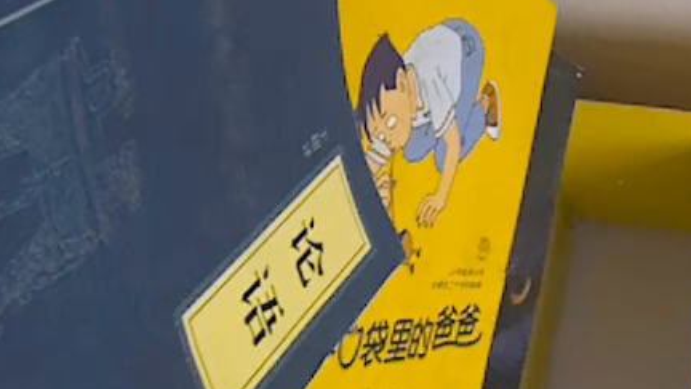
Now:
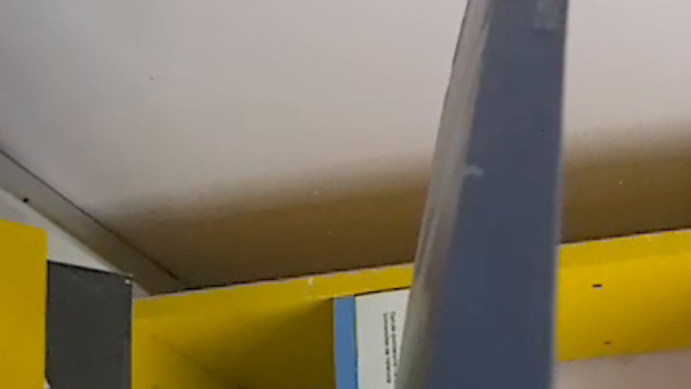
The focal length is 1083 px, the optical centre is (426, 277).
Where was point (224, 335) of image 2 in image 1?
[609, 151]
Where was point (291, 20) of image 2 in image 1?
out of view
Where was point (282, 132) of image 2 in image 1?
out of view
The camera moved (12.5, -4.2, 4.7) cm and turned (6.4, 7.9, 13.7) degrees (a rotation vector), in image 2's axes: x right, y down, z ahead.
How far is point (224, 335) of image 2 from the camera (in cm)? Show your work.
Same point in image 1: (609, 151)
Lens distortion: small, but non-square pixels can throw off triangulation
Estimated depth ≈ 63.8 cm
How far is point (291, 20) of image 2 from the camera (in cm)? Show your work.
Same point in image 1: out of view, so can't triangulate
Estimated depth ≈ 46.2 cm
